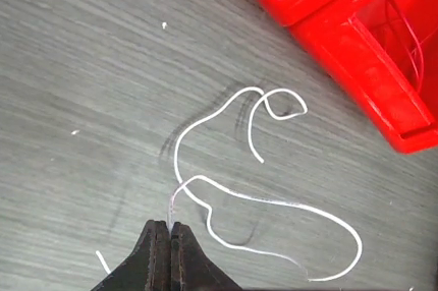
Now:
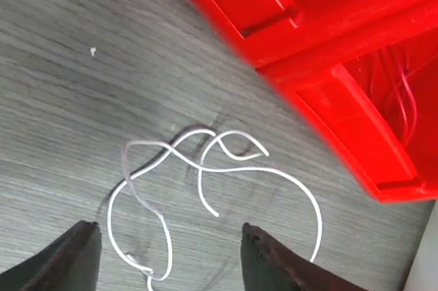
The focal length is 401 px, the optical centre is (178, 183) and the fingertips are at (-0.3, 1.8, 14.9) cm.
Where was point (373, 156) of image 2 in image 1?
[392, 103]
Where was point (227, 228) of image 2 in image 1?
[272, 185]
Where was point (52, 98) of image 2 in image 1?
[133, 61]
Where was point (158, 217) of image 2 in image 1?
[214, 170]
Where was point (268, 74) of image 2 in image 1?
[299, 30]
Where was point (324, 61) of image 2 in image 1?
[341, 10]
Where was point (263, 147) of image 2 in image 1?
[303, 102]
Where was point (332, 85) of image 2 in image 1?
[350, 36]
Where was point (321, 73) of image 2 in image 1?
[340, 23]
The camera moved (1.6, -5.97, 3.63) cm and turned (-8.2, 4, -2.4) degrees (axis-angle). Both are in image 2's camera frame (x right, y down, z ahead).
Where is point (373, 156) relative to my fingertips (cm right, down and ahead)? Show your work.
In image 1: (392, 103)
Lens distortion: small
Without the rotation = (392, 103) rotated by (8.2, -4, 2.4) degrees = (369, 54)
Parallax in y = 54 - 156 = -102 px
Pixels from centre = 54 - 183 = -129 px
Depth = (focal length * move down - pixels from centre * move ahead) / parallax = (401 * (-5.97) - (-129) * 3.63) / (-102) = (-2393.97 - (-468.27)) / (-102) = -1925.7 / (-102) = 18.9 cm
Right of the camera = (x - centre x) * depth / focal length = (373 - 178) * 18.9 / 401 = 9.2 cm
Down from the camera = (y - centre y) * depth / focal length = (156 - 183) * 18.9 / 401 = -1.3 cm
Offset = (right, down, depth) - fingertips = (9.2, -1.3, 18.9) - (-0.3, 1.8, 14.9) = (9.5, -3.1, 4.0) cm
Between the fingers? no
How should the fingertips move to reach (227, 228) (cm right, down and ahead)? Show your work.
In image 1: (272, 185)
Lens distortion: small
Without the rotation = (272, 185) rotated by (8.2, -4, 2.4) degrees = (245, 131)
Parallax in y = 131 - 228 = -97 px
Pixels from centre = 131 - 183 = -52 px
Depth = (focal length * move down - pixels from centre * move ahead) / parallax = (401 * (-5.97) - (-52) * 3.63) / (-97) = (-2393.97 - (-188.76)) / (-97) = -2205.21 / (-97) = 22.7 cm
Right of the camera = (x - centre x) * depth / focal length = (227 - 178) * 22.7 / 401 = 2.8 cm
Down from the camera = (y - centre y) * depth / focal length = (228 - 183) * 22.7 / 401 = 2.5 cm
Offset = (right, down, depth) - fingertips = (2.8, 2.5, 22.7) - (-0.3, 1.8, 14.9) = (3.1, 0.7, 7.8) cm
Between the fingers? no
